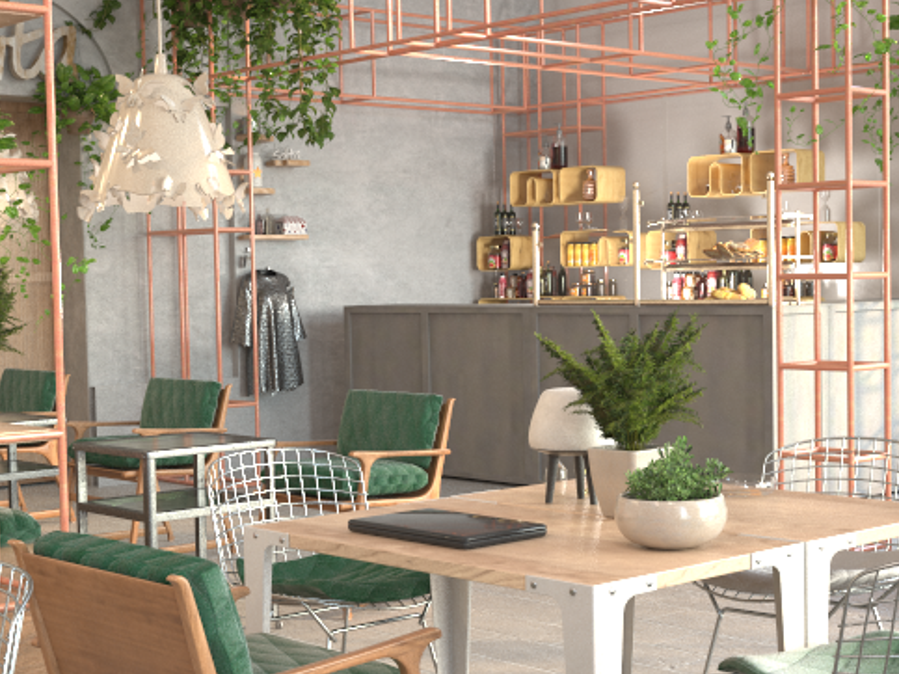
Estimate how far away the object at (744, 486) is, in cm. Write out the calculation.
Opposite edges: (719, 493), (777, 488)
Physical size ≈ 16.0 cm
Size in pixels = √((777 - 719)² + (493 - 488)²) = 58 px
Focal length ≈ 1650 px
Distance from the camera = focal length × physical size / size in pixels = 1650 × 16.0 / 58 = 455.2 cm
